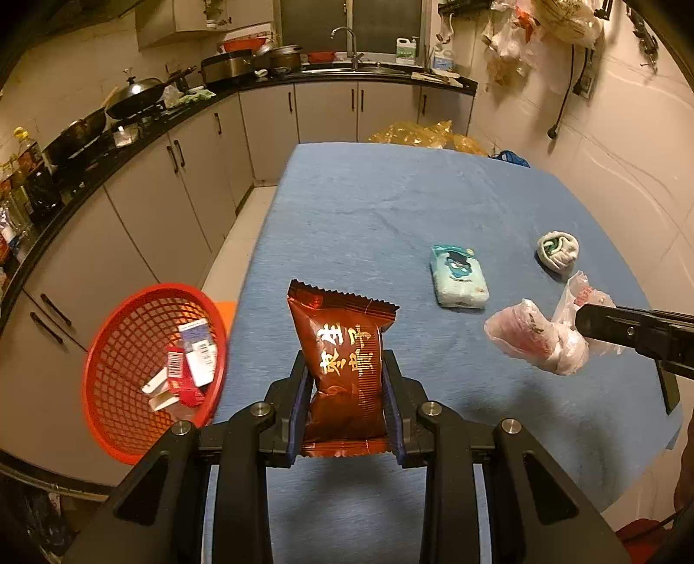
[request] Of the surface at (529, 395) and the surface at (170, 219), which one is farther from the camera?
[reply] the surface at (170, 219)
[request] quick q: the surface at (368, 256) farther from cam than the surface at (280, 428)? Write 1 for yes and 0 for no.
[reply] 1
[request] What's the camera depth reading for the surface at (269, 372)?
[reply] 21.0 cm
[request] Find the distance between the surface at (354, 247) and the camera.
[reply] 30.7 cm
